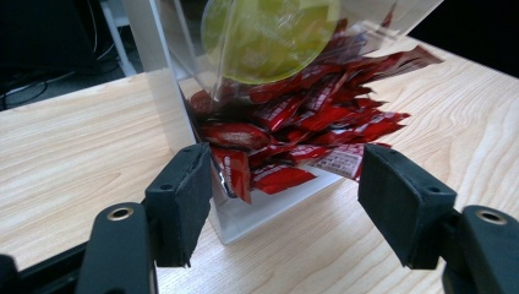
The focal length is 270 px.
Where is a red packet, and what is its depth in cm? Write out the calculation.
Pixel: (278, 177)
Endpoints: (252, 185), (301, 169)
Size in pixels = sqrt((301 - 252)**2 + (185 - 169)**2) = 52 px
Physical size ~ 2.6 cm
Depth = focal length * physical size / size in pixels = 270 * 2.6 / 52 = 13.5 cm
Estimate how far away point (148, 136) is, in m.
0.29
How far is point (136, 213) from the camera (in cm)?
6.6
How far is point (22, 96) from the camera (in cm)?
147.3
